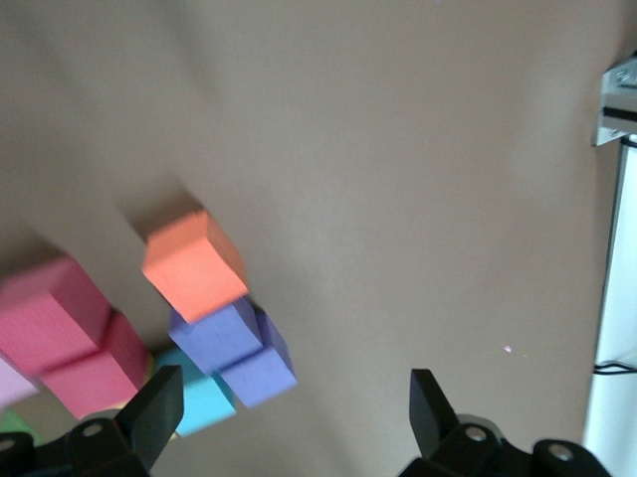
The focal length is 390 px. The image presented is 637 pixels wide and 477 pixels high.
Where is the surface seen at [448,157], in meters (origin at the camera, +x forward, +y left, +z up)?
(0.392, -0.129, 0.087)

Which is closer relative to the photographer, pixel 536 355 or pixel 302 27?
pixel 302 27

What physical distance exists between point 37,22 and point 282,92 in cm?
17.2

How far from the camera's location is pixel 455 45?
341 mm

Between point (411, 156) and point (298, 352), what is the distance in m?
0.258

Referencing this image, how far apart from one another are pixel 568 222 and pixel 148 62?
49.5 centimetres

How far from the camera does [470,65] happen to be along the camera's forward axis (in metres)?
0.353

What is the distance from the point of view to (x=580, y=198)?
0.469 meters

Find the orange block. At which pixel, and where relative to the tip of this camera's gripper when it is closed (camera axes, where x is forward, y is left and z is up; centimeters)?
(194, 264), offset (13.7, 8.9, 4.5)

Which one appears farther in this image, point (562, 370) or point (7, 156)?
point (562, 370)

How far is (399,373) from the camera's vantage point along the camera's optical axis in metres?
0.529

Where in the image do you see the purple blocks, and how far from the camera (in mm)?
[214, 334], 343 mm

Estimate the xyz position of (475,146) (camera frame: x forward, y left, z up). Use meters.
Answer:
(0.394, -0.158, 0.099)

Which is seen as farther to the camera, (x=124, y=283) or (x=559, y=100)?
(x=559, y=100)

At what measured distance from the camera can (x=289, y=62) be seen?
0.311 metres

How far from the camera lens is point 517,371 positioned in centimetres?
60.6

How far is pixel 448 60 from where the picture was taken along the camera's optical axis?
34.5 cm

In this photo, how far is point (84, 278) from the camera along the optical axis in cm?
34.1

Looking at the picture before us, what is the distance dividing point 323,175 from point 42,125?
0.226m
